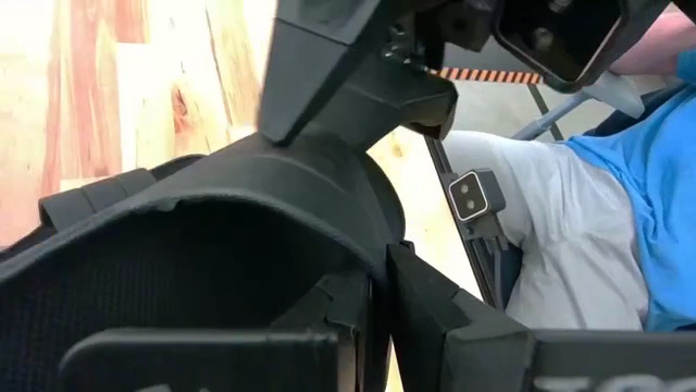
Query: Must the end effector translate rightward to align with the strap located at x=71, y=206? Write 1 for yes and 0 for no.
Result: 0
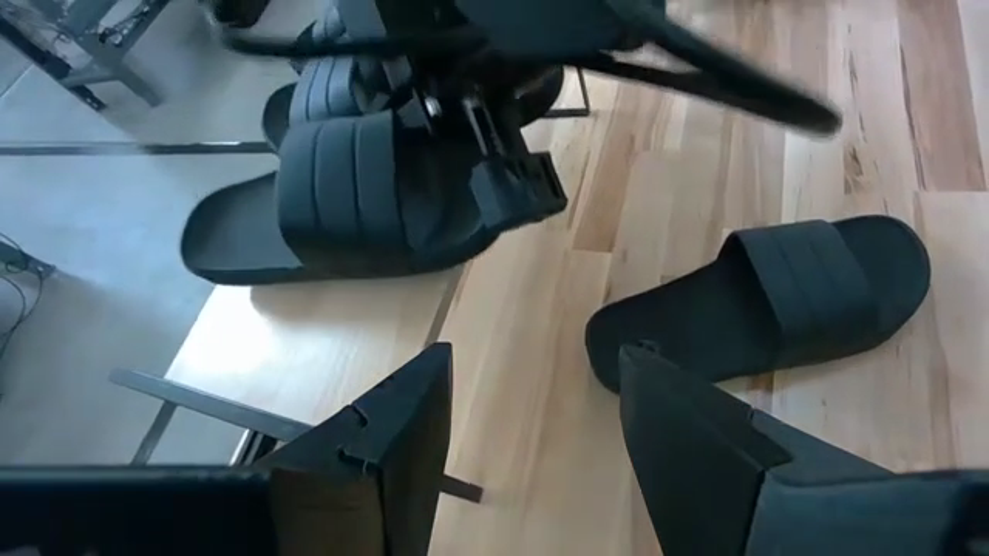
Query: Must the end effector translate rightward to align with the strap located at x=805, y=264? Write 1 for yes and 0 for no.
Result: 1
